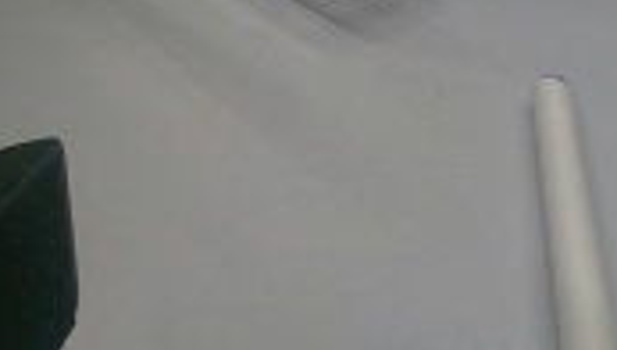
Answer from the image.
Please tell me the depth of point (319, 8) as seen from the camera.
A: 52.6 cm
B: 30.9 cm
B
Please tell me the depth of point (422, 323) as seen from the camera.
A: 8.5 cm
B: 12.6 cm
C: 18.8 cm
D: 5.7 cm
C
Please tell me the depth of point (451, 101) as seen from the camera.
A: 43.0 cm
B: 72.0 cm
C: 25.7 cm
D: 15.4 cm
C
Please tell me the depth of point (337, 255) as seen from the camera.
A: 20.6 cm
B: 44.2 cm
A
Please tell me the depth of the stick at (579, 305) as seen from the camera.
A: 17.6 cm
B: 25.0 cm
A
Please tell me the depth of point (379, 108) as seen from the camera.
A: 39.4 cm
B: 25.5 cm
B
